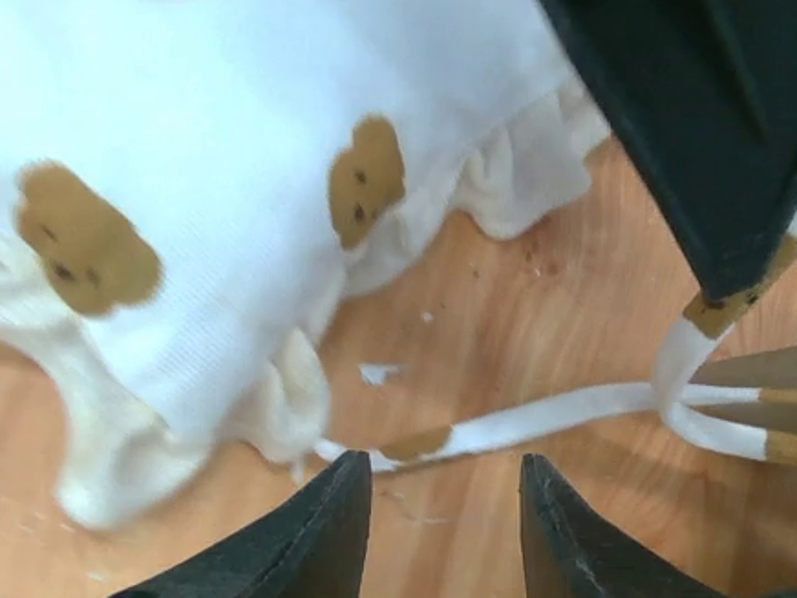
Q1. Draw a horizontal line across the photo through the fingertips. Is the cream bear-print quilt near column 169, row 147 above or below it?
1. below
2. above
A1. 2. above

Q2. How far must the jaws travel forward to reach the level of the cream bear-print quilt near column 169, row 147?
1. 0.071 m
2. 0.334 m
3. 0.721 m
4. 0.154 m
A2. 1. 0.071 m

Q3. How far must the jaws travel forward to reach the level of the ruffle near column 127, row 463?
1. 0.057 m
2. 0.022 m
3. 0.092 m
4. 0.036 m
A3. 2. 0.022 m

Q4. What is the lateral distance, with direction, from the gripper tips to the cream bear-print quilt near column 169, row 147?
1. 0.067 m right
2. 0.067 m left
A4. 2. 0.067 m left

